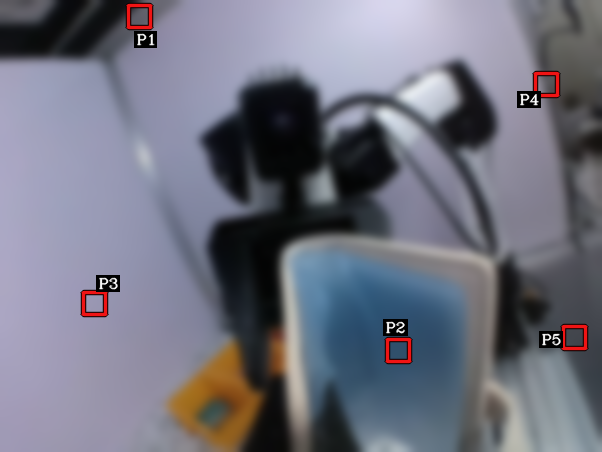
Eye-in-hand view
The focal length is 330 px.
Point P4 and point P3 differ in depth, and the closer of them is point P4.
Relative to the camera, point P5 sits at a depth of 386 millimetres.
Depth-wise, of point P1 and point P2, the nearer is point P2.
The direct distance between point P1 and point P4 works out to 2799 millimetres.
